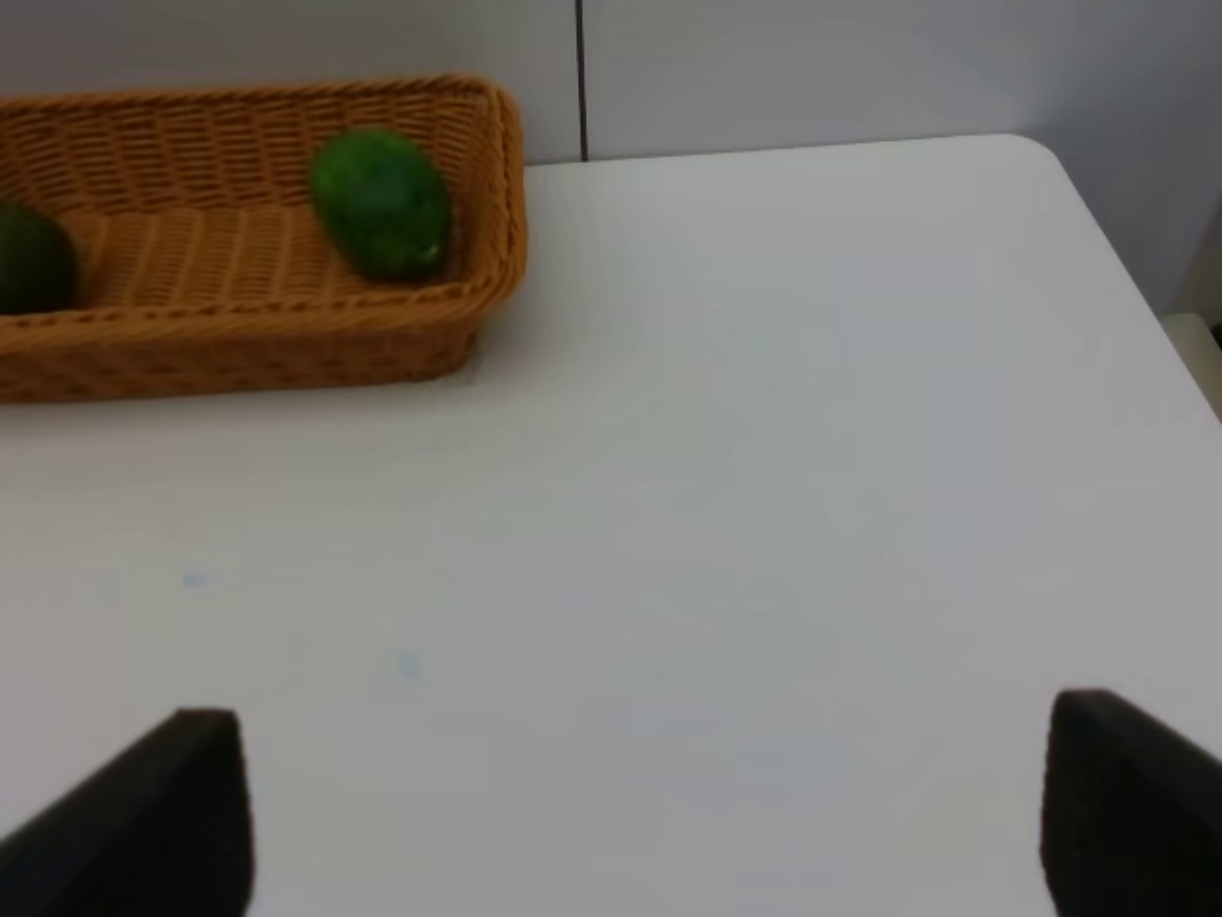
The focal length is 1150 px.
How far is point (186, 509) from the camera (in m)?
0.495
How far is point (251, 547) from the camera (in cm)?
48.0
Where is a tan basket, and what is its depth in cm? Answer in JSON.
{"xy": [210, 157], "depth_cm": 62.5}
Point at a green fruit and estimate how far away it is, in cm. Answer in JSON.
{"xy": [375, 186], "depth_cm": 55.9}
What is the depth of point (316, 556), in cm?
47.5
